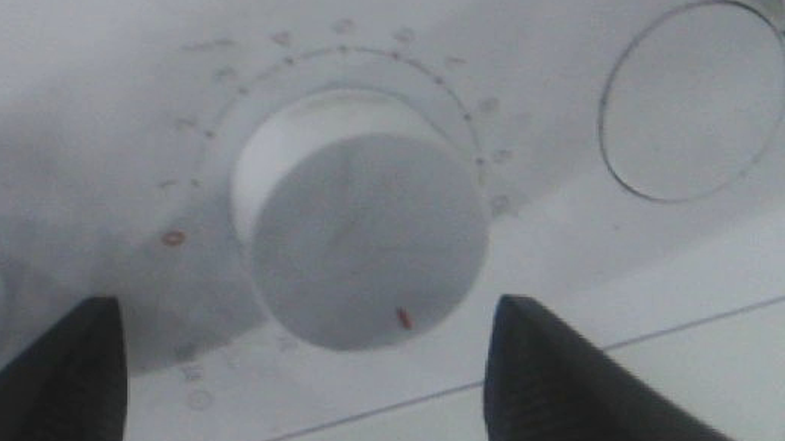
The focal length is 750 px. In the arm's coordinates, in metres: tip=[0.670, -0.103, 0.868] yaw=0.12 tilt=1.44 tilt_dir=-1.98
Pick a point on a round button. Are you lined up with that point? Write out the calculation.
Round button: at (694, 100)
Going straight down, the gripper lands at: (365, 335)
Offset right in the picture ≈ -0.024 m (measured parallel to the ground, though from here the point appears right of the landing spot)
Offset up in the picture ≈ 0.000 m
Picture right, in the arm's axes = (cos(yaw), sin(yaw)) = (cos(0.12), sin(0.12)) = (0.993, 0.120)
Picture up, in the arm's axes = (-sin(yaw), cos(yaw)) = (-0.120, 0.993)
Move = offset right · picture right + offset up · picture up = -0.024 · (0.993, 0.120) + 0.000 · (-0.120, 0.993) = (-0.024, -0.003) m
Goal = tip + move = (0.670, -0.103) + (-0.024, -0.003) = (0.646, -0.106) m
Distance to move = √((-0.024)² + (-0.003)²) = 0.024 m
Lined up (within 0.02 m)? 0.024 ≥ 0.02, so no
